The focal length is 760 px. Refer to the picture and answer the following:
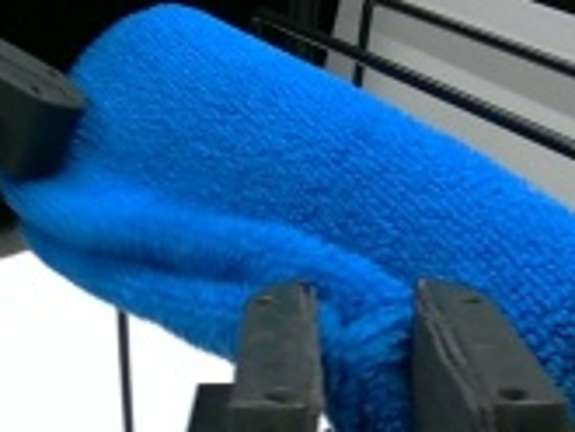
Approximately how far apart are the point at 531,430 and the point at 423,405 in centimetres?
2.3

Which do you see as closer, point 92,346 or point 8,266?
point 92,346

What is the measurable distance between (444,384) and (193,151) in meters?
0.102

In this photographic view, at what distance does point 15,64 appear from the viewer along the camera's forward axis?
18.9 cm

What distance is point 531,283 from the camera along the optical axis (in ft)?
0.333

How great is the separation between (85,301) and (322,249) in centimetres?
42.6

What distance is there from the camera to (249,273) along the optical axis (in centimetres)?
14.6

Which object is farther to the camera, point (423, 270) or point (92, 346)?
point (92, 346)

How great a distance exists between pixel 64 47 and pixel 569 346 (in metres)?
1.475

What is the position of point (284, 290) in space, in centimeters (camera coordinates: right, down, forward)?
(0.0, 1.1, 11.1)

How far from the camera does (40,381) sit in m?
0.464

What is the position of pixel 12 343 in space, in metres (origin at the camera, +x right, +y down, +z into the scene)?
(-0.180, 0.084, 0.491)

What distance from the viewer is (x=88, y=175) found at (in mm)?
185

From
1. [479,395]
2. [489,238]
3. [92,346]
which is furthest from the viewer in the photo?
[92,346]

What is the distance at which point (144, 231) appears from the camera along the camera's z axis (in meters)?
0.165

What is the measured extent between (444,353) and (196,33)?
0.423 ft

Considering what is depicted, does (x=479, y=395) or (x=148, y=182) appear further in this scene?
(x=148, y=182)

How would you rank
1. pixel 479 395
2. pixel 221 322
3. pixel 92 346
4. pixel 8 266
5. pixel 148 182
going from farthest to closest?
pixel 8 266 → pixel 92 346 → pixel 148 182 → pixel 221 322 → pixel 479 395

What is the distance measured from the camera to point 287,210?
154 mm

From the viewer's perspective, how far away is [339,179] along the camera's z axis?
152 mm

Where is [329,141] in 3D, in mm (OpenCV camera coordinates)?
(9, -15, 157)

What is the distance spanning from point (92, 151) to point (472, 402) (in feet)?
0.448

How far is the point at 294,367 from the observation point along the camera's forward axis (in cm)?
8.1
